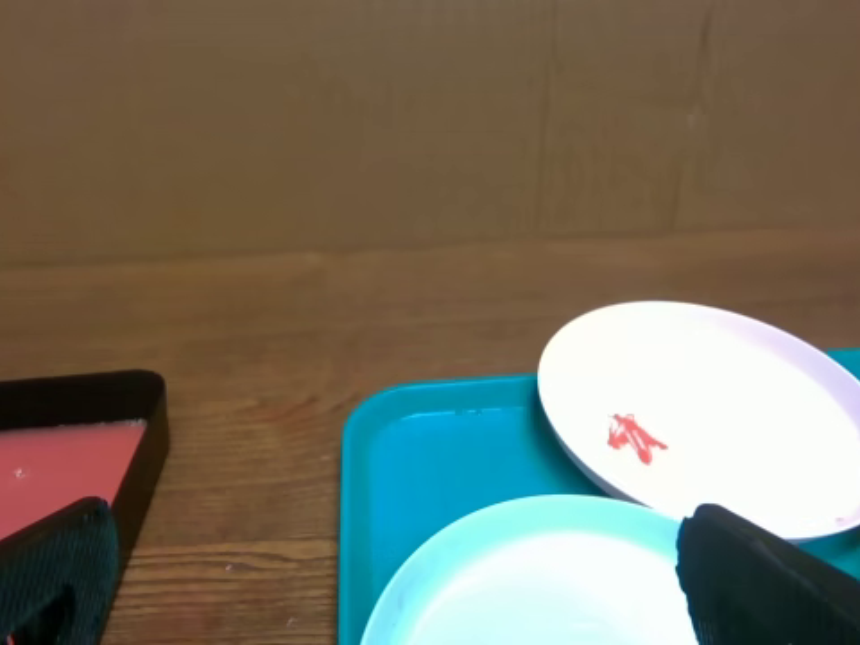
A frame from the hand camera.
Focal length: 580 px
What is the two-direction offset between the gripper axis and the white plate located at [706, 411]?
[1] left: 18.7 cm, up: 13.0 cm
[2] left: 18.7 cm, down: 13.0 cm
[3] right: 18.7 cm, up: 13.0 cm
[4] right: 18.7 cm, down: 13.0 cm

4

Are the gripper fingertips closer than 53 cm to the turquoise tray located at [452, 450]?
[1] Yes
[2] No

1

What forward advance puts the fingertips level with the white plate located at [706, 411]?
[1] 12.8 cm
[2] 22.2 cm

2

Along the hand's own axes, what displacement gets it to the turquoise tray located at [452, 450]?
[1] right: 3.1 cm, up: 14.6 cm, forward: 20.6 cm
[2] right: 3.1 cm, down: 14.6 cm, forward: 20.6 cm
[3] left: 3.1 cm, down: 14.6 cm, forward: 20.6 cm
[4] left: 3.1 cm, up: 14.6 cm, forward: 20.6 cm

2

